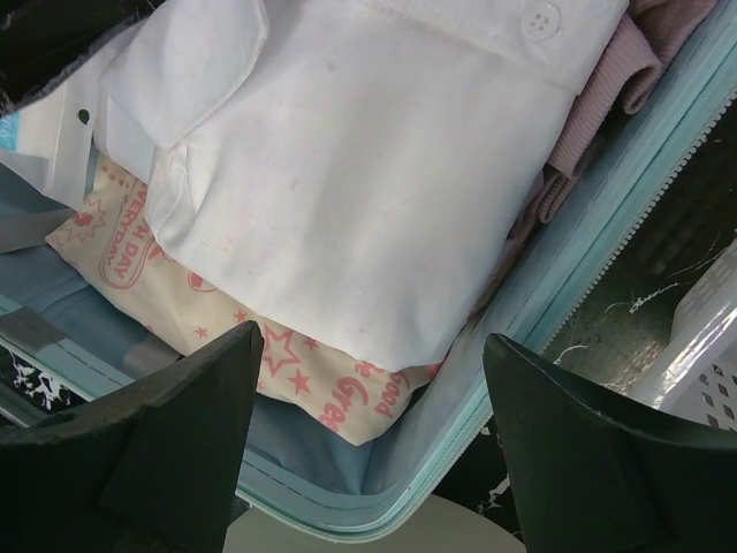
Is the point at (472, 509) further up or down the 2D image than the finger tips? down
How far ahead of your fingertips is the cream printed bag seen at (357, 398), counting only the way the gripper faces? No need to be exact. 0.02 metres
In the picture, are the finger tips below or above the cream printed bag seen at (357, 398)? above
